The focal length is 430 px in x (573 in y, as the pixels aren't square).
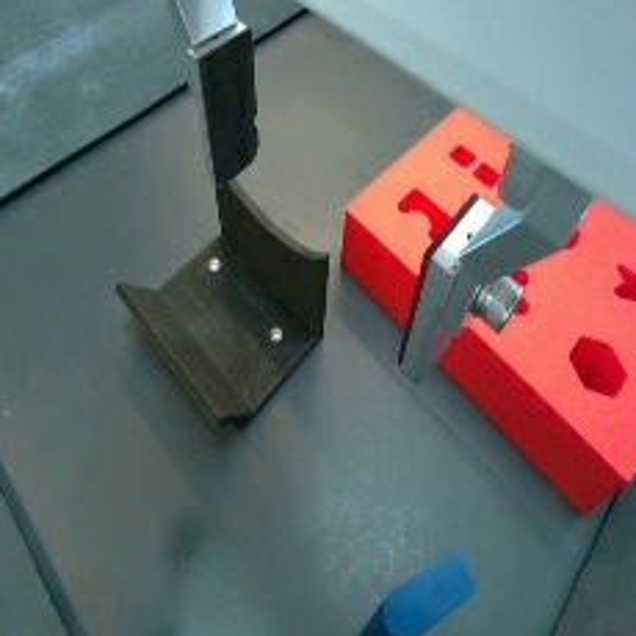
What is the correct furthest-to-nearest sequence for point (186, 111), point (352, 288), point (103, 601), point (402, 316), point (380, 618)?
point (186, 111)
point (352, 288)
point (402, 316)
point (103, 601)
point (380, 618)

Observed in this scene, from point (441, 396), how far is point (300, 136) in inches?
10.06

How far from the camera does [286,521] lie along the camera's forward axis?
0.283m

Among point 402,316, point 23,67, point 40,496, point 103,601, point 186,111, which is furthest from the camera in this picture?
point 186,111

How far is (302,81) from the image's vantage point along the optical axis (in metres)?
0.506

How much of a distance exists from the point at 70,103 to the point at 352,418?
36.6cm

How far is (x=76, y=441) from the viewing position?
0.975 feet

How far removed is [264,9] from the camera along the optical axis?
0.541 metres

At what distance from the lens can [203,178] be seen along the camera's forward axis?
425 mm

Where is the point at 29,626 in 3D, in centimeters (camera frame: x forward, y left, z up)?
(22.7, 16.0, -12.9)

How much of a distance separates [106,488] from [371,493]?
181 millimetres

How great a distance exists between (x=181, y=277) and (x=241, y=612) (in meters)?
0.202

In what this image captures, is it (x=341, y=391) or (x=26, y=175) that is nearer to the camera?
(x=341, y=391)

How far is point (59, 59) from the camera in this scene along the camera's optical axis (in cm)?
41.7

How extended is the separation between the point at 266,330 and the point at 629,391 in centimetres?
24.8

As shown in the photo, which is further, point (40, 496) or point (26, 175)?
point (26, 175)

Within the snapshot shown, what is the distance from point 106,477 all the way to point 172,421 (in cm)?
5.2

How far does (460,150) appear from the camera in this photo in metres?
0.388

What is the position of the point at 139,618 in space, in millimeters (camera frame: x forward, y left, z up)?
(251, 108, -136)

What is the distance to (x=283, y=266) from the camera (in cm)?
32.9

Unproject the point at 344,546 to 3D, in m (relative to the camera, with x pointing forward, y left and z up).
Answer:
(0.278, -0.017, -0.111)

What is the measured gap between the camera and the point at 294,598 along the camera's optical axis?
262 millimetres

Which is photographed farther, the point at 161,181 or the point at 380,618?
the point at 161,181
